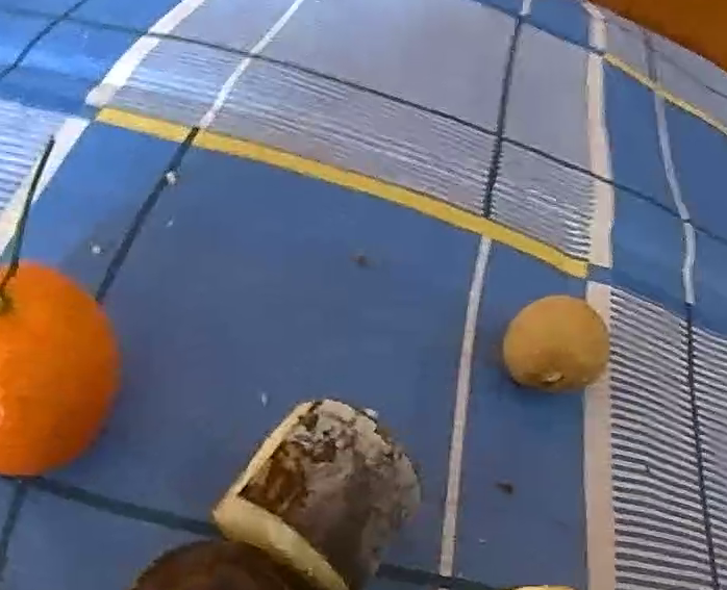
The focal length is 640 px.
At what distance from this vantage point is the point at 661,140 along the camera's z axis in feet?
0.87

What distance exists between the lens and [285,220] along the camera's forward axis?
178 millimetres

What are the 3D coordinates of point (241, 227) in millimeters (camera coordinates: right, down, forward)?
(-33, -19, 172)

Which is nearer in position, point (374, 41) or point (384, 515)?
point (384, 515)

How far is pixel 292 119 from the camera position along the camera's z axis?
204mm

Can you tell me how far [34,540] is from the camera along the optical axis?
0.11m

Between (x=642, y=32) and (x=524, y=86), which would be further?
(x=642, y=32)

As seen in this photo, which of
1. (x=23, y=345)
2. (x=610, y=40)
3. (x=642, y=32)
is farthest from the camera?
(x=642, y=32)

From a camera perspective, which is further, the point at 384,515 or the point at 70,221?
the point at 70,221

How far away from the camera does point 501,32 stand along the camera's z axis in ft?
0.91

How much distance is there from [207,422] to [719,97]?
333 mm

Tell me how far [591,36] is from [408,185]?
0.18m

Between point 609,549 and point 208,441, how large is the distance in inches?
3.95

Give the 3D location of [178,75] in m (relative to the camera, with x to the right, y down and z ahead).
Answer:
(-0.065, -0.077, 0.205)

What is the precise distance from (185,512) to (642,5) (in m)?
0.38

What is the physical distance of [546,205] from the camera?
21.1 cm

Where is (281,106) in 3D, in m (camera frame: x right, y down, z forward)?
(-0.029, -0.063, 0.206)

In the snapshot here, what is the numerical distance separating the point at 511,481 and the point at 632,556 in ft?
0.12

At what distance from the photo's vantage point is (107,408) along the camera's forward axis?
123 mm

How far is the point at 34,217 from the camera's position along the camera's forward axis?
0.522 ft

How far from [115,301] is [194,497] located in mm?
54

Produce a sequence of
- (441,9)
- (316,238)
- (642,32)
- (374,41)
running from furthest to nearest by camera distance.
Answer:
(642,32) → (441,9) → (374,41) → (316,238)

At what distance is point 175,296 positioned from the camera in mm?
155
